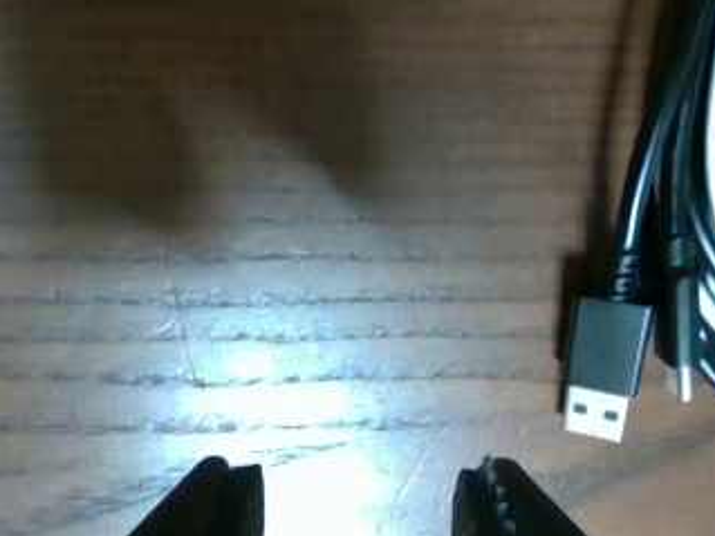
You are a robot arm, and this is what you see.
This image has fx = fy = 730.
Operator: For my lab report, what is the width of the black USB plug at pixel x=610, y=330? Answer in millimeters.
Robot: 14 millimetres.
